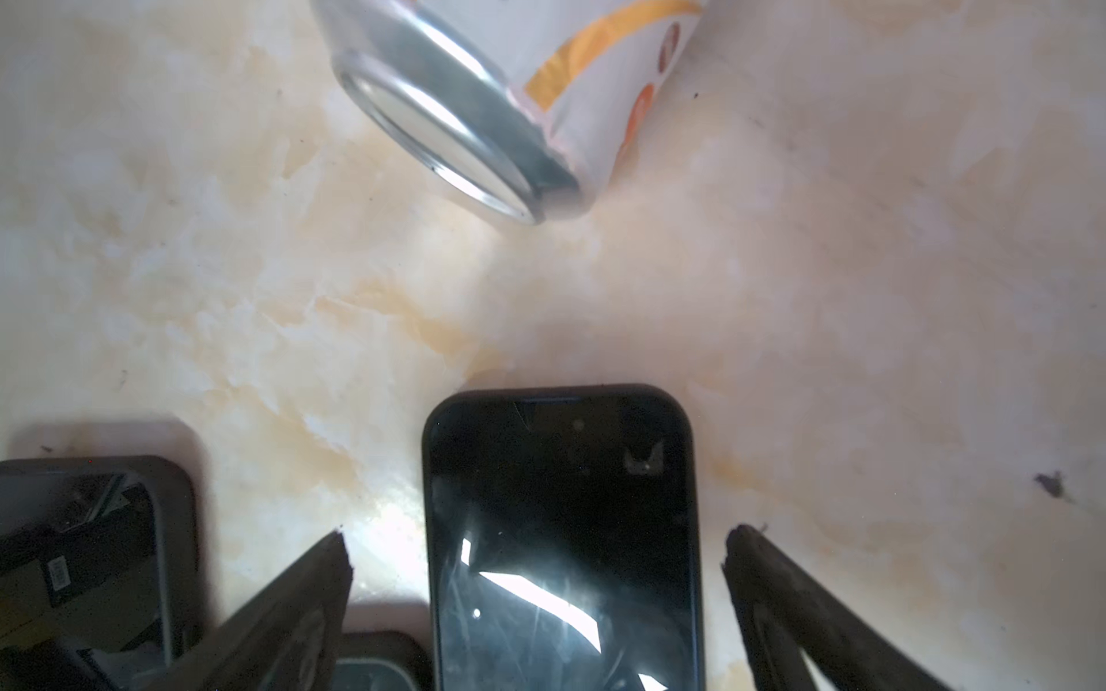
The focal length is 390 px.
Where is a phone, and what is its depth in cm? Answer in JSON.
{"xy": [559, 473], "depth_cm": 10.7}
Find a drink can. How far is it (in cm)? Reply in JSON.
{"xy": [512, 90], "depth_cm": 5.8}
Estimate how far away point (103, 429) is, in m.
0.127
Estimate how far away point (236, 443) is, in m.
0.124
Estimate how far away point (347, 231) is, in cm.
12.1
